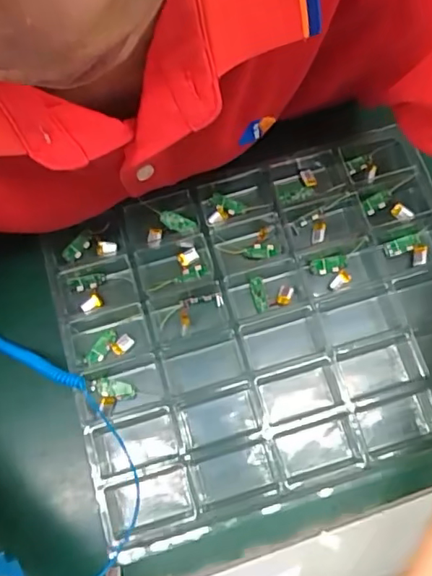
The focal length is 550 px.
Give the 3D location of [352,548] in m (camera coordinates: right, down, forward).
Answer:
(0.092, 0.174, 0.366)

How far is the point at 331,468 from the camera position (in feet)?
1.22

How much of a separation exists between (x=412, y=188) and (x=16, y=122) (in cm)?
30.5

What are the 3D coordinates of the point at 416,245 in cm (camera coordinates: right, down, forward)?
(15.1, -3.2, 40.5)

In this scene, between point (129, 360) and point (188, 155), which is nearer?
point (188, 155)

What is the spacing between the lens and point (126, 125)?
0.27 metres

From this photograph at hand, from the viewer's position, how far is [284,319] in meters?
0.40

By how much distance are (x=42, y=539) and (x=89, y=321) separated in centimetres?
14.7

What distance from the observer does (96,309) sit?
1.351ft

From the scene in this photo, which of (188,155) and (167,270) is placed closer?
(188,155)

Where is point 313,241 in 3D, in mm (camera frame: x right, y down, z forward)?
(74, -36, 416)

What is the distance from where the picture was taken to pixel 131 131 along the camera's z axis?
27.6cm

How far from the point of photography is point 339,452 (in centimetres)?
37.6

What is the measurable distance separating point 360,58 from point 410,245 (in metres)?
0.16

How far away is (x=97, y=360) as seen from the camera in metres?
0.40

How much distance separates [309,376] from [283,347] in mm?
28

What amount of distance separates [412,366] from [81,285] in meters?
0.25

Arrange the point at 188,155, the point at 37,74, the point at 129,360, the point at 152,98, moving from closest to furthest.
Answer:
the point at 37,74 < the point at 152,98 < the point at 188,155 < the point at 129,360

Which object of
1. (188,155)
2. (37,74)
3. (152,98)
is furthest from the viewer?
(188,155)

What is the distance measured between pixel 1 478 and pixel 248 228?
24.3 centimetres

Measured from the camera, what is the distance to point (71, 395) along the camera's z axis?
1.318ft

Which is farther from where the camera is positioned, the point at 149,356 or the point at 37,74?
the point at 149,356

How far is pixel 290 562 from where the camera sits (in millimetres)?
358
